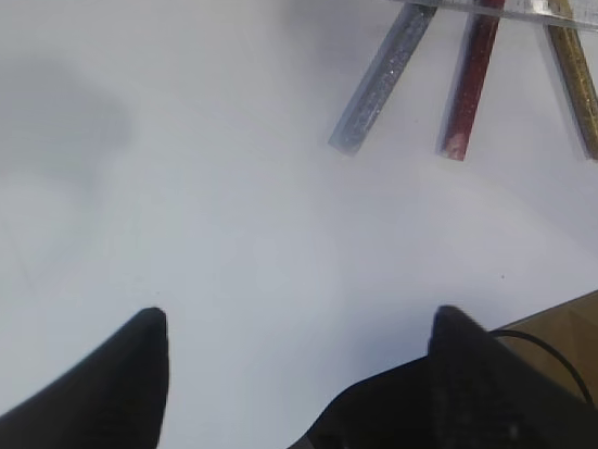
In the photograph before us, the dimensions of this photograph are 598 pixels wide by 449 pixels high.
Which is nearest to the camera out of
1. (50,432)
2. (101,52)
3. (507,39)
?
(50,432)

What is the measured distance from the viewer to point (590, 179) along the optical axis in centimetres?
37.6

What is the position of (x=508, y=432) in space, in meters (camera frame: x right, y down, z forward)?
(0.032, 0.031, 0.084)

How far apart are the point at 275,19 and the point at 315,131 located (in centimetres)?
6.8

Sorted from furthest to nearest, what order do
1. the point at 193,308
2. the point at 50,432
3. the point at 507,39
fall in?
the point at 507,39, the point at 193,308, the point at 50,432

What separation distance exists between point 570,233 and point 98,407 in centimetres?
36.7

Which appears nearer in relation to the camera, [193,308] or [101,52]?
[101,52]

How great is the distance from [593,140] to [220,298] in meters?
0.27

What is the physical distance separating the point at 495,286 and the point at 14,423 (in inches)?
13.29

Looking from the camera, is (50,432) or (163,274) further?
(163,274)

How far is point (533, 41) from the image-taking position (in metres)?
0.35

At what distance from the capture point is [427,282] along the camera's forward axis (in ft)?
1.15

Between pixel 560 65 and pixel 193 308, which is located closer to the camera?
pixel 193 308

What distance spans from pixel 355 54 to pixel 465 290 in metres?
0.17

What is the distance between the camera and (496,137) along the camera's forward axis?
13.91 inches

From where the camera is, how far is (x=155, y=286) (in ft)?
1.01

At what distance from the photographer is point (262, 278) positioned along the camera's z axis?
32.3 centimetres

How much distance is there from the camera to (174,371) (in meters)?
0.32

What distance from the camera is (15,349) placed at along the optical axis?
291 millimetres

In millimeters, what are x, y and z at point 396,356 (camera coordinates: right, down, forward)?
(63, 85, 352)

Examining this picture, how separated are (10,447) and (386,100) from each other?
29.5 cm

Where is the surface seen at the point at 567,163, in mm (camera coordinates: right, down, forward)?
(183, -42, 369)

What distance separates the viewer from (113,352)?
0.10 meters
